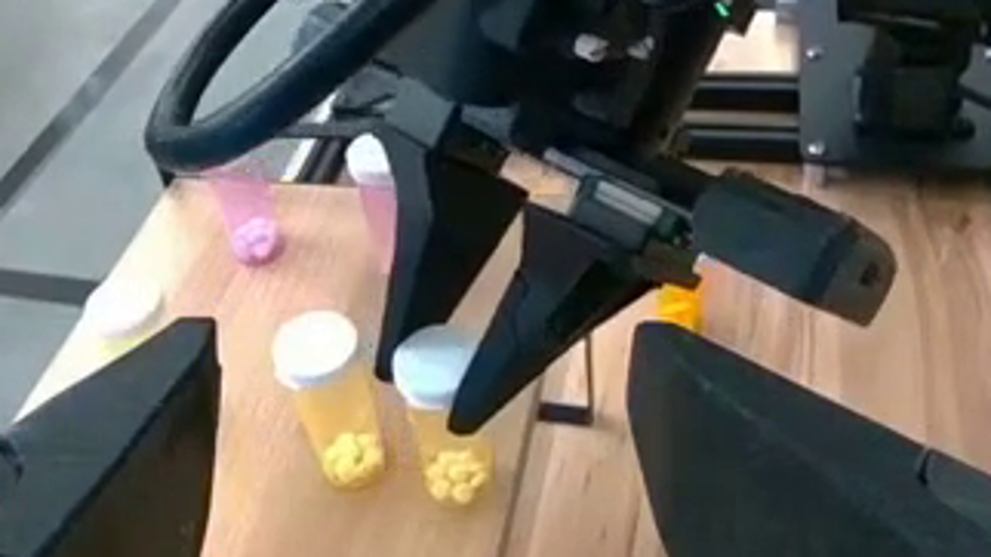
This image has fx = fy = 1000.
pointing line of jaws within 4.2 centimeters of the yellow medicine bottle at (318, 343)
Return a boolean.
false
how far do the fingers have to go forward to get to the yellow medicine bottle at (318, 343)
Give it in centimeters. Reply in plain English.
The yellow medicine bottle at (318, 343) is 17.4 centimeters ahead.
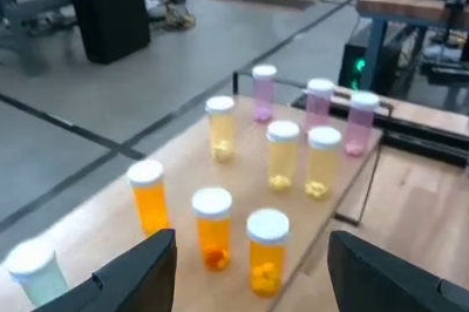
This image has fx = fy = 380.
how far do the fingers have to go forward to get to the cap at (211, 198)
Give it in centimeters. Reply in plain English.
The cap at (211, 198) is 13.8 centimeters ahead.
